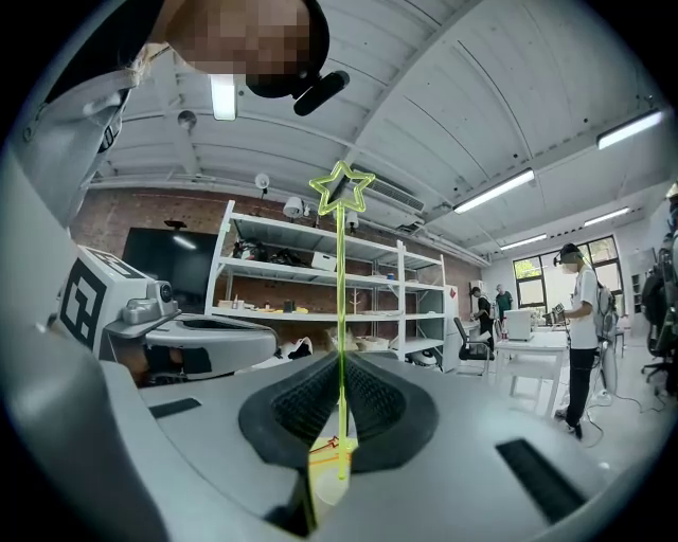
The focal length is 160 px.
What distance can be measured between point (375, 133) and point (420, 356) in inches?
127.49

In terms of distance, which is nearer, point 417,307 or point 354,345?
point 354,345

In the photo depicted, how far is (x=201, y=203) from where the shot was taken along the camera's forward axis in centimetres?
177.2

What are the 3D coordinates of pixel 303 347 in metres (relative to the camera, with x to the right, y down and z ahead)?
(-0.394, 0.796, 1.558)

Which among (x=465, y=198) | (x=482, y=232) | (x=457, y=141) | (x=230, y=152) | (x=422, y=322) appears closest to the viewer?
(x=457, y=141)

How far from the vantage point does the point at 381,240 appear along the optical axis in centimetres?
295.5

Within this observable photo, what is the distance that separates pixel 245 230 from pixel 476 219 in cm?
434.8

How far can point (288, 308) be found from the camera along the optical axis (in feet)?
5.131

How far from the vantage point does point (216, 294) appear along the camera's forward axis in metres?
1.668

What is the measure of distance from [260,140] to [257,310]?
2045mm

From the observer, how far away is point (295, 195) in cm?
227.0

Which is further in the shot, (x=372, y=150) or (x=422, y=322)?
(x=422, y=322)

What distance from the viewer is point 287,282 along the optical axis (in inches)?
83.43

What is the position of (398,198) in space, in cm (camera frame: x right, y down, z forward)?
(86.7, -110.6, 220.2)

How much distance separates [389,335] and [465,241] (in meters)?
3.678

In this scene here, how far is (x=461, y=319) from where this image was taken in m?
3.916

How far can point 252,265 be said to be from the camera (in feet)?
4.442
